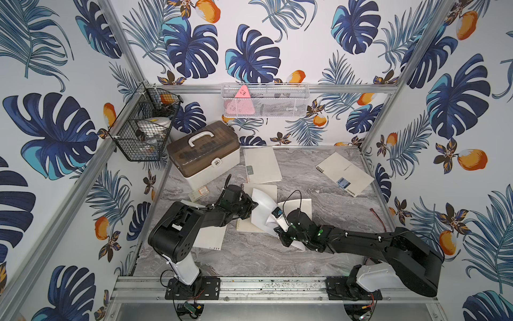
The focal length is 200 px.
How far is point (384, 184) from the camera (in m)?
1.08
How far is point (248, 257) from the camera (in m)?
0.84
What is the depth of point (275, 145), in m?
1.28
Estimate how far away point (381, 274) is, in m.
0.55
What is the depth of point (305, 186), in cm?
105.9
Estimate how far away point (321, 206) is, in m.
0.99
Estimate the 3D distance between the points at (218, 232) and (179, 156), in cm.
40.3
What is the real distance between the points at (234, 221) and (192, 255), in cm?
22.2
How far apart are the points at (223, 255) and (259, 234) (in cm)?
17.8
